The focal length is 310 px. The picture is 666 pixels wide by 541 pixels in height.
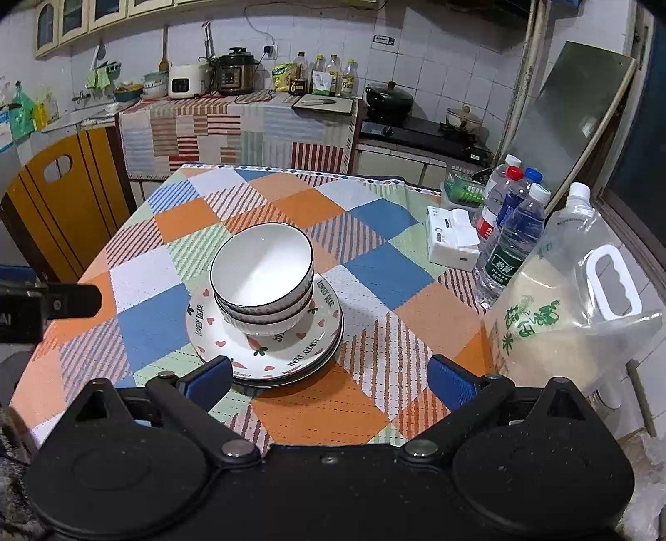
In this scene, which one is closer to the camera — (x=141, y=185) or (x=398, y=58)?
(x=398, y=58)

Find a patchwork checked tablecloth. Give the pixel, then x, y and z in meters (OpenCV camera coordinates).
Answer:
(375, 224), at (0.097, -0.135, 0.630)

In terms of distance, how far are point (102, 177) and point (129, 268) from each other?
1.279 feet

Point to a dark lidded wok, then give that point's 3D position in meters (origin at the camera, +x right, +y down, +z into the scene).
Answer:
(389,98), at (0.310, -0.972, 1.338)

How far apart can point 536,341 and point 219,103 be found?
5.187ft

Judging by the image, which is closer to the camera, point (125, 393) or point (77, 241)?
point (125, 393)

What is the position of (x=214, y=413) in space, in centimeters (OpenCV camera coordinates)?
(-13.4, 14.6, 33.0)

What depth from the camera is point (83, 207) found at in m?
0.597

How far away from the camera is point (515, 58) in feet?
3.612

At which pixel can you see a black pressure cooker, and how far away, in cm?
(237, 73), 129.9 cm

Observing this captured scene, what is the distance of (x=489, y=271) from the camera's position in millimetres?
455

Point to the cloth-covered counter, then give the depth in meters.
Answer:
(233,125), 1.323 meters

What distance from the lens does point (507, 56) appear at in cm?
115.7

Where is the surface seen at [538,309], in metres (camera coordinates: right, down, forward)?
(0.253, 0.023, 0.313)

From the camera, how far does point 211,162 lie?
57.69 inches

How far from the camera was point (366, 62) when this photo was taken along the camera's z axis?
1388 mm

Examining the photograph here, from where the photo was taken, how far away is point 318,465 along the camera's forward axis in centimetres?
5.3

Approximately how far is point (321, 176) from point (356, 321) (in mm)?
471

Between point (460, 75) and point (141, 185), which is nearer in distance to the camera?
point (460, 75)

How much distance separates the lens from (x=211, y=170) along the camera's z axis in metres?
0.753

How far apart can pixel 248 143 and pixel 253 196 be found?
0.913 m
